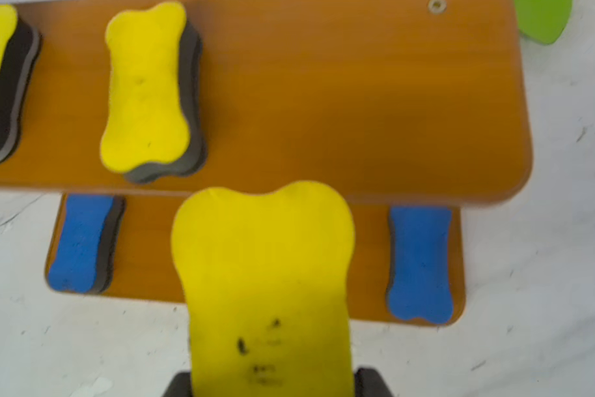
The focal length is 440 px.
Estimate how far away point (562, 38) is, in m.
0.326
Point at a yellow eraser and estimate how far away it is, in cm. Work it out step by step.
Location: (261, 252)
Edge pixels: (191, 369), (350, 362)
Apparent span = sqrt((350 - 191)**2 + (369 - 362)**2) = 159 px
Physical span ~ 3.0 cm
Depth = focal length * physical span / apparent span = 440 * 3.0 / 159 = 8.3 cm
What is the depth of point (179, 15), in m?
0.190
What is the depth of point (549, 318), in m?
0.268
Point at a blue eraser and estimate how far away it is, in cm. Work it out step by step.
Location: (421, 298)
Edge pixels: (391, 265), (447, 266)
Apparent span = sqrt((447 - 391)**2 + (266 - 265)**2) = 56 px
Physical span ~ 3.3 cm
Depth = focal length * physical span / apparent span = 440 * 3.3 / 56 = 25.9 cm
